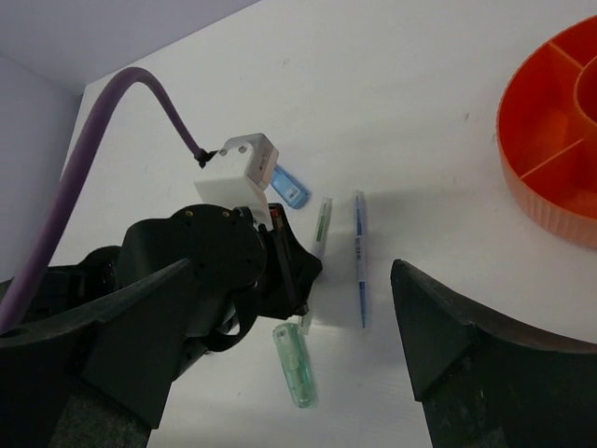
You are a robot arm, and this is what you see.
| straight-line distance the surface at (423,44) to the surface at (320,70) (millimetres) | 134 |
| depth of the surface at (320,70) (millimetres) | 484 |
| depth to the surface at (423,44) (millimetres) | 415 |
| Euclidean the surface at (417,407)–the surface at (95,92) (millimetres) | 883 |
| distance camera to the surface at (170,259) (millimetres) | 170 |
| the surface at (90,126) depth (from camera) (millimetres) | 143 |
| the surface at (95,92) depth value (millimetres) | 815 |
